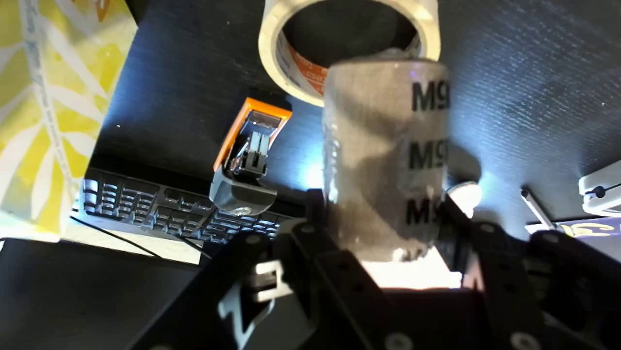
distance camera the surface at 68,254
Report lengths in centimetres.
Its depth is about 41.0 centimetres.

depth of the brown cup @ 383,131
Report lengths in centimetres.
Its depth is about 13.4 centimetres.

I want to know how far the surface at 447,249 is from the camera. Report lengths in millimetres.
Somewhere near 143 millimetres.

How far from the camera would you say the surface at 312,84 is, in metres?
0.223 metres.

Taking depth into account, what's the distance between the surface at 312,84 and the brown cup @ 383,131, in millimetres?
The distance is about 102 millimetres.

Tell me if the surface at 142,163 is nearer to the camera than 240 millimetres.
no

